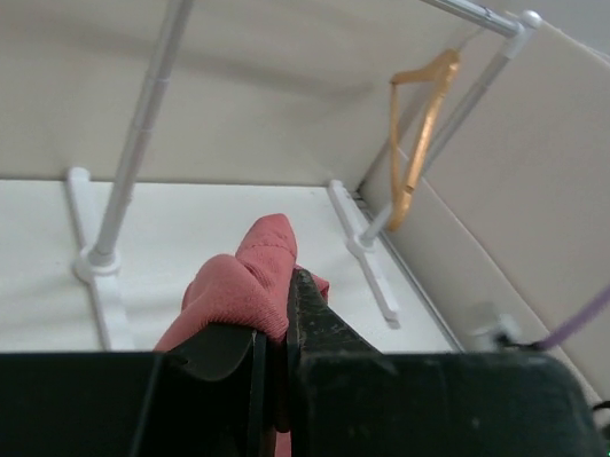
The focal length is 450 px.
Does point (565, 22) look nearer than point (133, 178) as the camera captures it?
No

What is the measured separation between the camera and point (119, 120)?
0.68 m

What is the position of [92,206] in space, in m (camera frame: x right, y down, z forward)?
(-0.321, -0.033, 0.671)

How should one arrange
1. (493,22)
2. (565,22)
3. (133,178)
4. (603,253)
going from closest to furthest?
(133,178) → (493,22) → (603,253) → (565,22)

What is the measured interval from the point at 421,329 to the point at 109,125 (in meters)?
0.66

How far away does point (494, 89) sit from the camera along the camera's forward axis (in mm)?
846

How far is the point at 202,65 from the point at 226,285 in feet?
2.12

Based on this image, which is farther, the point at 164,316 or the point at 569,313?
the point at 569,313

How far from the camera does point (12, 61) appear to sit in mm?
548

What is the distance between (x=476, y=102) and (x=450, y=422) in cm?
74.0

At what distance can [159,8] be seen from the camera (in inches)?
23.13

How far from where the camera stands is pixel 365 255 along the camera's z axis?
2.961 feet

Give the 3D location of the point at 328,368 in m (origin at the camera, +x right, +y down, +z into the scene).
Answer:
(0.002, 0.011, 0.034)

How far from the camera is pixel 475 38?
869 millimetres

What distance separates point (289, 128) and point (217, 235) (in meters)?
0.25

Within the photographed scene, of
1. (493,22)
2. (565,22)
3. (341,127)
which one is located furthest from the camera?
(565,22)

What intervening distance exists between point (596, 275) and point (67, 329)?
79.1 cm

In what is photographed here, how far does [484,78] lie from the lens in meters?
0.67

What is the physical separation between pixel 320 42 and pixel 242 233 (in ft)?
1.16

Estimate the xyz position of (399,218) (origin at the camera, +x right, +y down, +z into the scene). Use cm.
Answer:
(11.3, -1.2, 53.8)

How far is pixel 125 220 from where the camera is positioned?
709 millimetres

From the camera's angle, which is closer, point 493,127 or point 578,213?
point 578,213

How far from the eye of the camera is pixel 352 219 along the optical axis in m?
0.97
